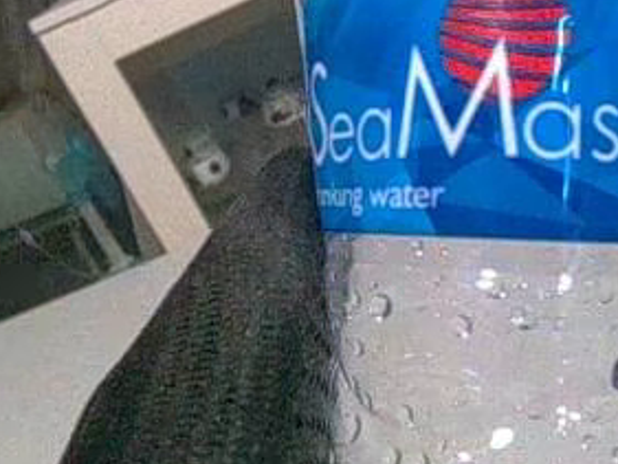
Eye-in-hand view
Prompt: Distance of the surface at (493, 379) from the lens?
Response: Approximately 0.079 m.

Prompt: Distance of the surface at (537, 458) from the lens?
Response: Approximately 0.079 m.

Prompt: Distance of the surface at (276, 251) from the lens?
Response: Approximately 0.081 m.

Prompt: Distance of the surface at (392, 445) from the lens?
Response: Approximately 0.085 m.

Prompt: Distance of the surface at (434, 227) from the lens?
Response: Approximately 0.079 m.

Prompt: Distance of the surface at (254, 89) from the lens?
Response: Approximately 1.093 m.

